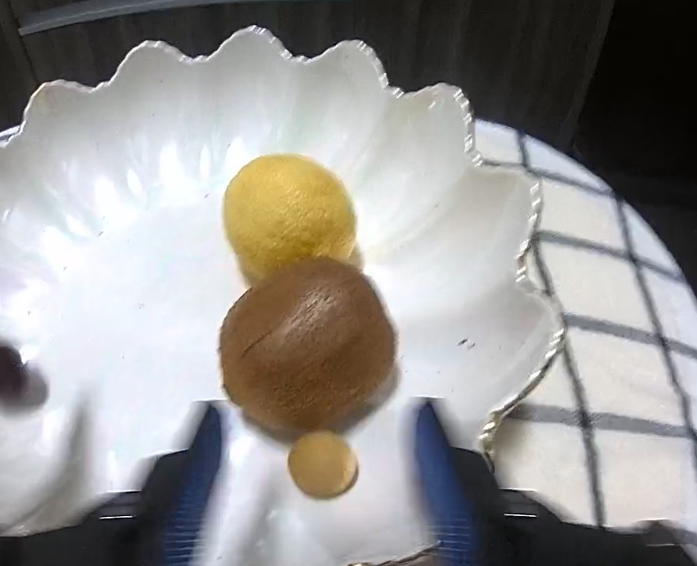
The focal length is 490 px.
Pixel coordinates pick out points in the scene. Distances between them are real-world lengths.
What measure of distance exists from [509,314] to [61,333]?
0.649 feet

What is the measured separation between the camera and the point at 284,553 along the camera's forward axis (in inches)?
5.51

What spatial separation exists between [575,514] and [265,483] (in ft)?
0.410

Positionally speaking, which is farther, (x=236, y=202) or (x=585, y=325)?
(x=585, y=325)

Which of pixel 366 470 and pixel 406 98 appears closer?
pixel 366 470

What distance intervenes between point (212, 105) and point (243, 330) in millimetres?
158

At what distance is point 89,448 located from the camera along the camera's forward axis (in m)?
0.173

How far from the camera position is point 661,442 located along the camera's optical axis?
0.606ft

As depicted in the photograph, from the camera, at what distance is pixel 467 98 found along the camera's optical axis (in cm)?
79.0

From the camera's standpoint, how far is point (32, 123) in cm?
22.1

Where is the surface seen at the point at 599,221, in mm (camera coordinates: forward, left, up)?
(265, -151, 36)

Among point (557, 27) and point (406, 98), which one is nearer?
point (406, 98)

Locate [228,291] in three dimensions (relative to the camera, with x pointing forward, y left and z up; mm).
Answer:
(222, 55, -4)

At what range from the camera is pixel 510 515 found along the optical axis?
0.072 metres

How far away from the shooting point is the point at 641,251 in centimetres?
25.3

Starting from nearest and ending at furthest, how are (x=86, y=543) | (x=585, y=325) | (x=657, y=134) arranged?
(x=86, y=543)
(x=585, y=325)
(x=657, y=134)

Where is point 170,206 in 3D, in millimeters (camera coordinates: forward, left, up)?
(254, 97, 42)

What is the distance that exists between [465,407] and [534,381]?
28 mm

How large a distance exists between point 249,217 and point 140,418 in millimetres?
95

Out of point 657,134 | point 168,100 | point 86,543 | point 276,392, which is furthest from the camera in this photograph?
point 657,134

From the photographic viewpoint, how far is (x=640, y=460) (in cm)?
18.1

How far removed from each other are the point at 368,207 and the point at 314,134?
0.054m

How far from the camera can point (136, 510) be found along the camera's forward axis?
0.070 metres
